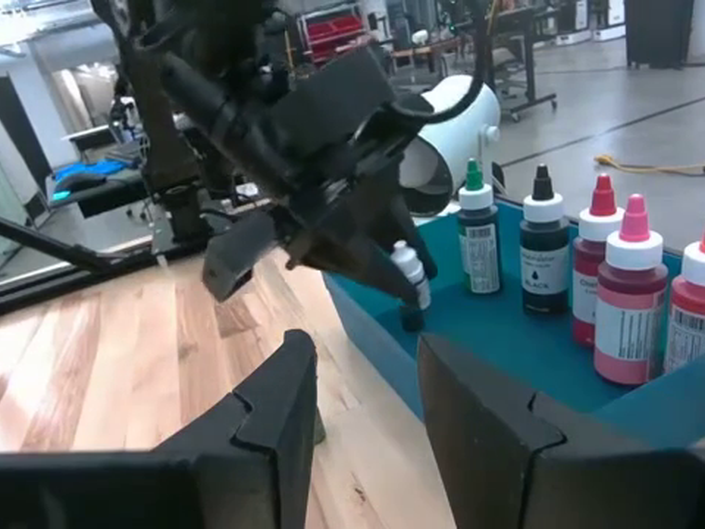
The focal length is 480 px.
nearer to lens (the spot at pixel [184, 182] / the spot at pixel [414, 191]) = spot at pixel [414, 191]
nearer to lens (the spot at pixel [56, 113] / the spot at pixel [285, 21]) = spot at pixel [285, 21]
nearer to lens (the spot at pixel [635, 381] / the spot at pixel [201, 378]) = spot at pixel [635, 381]
